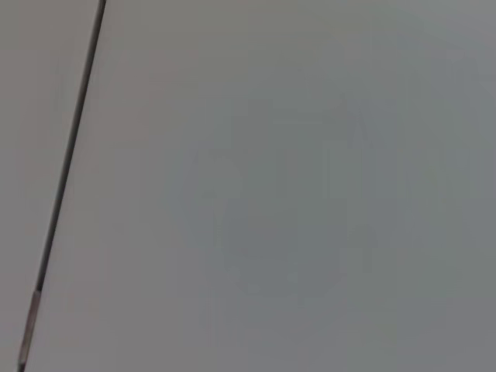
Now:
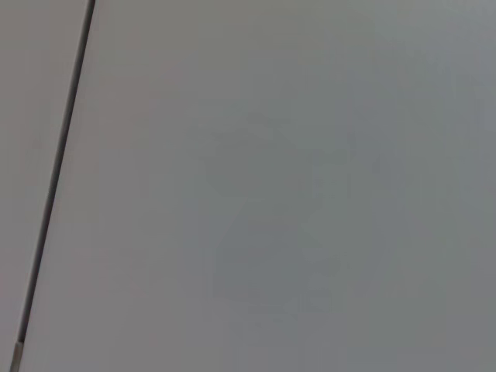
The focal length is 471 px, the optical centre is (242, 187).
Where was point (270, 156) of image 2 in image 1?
[285, 117]
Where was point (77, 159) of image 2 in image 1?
[95, 115]
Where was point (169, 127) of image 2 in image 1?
[185, 86]
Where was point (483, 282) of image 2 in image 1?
[491, 245]
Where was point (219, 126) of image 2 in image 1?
[235, 86]
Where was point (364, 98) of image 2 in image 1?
[380, 60]
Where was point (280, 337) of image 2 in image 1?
[290, 292]
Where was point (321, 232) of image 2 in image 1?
[332, 192]
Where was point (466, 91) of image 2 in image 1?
[481, 56]
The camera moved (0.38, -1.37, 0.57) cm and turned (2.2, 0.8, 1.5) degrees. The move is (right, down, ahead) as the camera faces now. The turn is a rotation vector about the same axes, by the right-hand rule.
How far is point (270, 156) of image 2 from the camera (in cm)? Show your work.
Same point in image 1: (285, 117)
Lens distortion: small
Corrected for the turn = (285, 117) rotated by (-2.2, -0.8, -1.5) degrees = (277, 134)
Shift in y = 134 − 156 = -22 px
Pixels from centre = 134 − 187 = -53 px
Depth = (focal length × move down − pixels from centre × move ahead) / shift = (471 × (-1.37) − (-53) × 0.57) / (-22) = (-645.27 − (-30.21)) / (-22) = -615.06 / (-22) = 28.0 cm
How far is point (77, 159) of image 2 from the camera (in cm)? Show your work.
Same point in image 1: (95, 115)
Lens distortion: small
Corrected for the turn = (95, 115) rotated by (-2.2, -0.8, -1.5) degrees = (87, 137)
Shift in y = 137 − 159 = -22 px
Pixels from centre = 137 − 187 = -50 px
Depth = (focal length × move down − pixels from centre × move ahead) / shift = (471 × (-1.37) − (-50) × 0.57) / (-22) = (-645.27 − (-28.5)) / (-22) = -616.77 / (-22) = 28.0 cm
